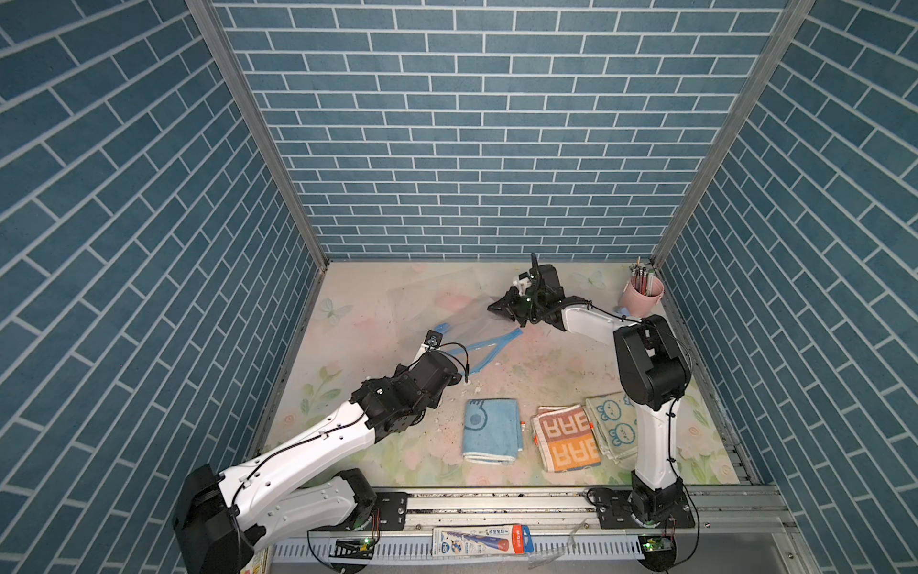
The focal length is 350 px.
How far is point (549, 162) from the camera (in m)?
0.988
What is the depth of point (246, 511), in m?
0.402
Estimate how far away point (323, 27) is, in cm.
74.6
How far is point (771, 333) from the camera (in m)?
0.792
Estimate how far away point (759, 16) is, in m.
0.739
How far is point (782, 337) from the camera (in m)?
0.763
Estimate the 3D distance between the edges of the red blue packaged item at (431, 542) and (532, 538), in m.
0.205
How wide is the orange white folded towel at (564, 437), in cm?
14.2
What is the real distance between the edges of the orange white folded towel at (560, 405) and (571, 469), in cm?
14.4
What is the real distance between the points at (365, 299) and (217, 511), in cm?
72.9
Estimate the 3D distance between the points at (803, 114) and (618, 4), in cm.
43.8
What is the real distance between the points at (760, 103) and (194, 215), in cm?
127.4
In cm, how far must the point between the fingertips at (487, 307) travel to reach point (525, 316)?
12.8
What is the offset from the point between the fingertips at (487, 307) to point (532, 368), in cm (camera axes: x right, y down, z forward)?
12.3, 16.8, -0.2
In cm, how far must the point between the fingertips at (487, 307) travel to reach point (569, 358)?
27.4
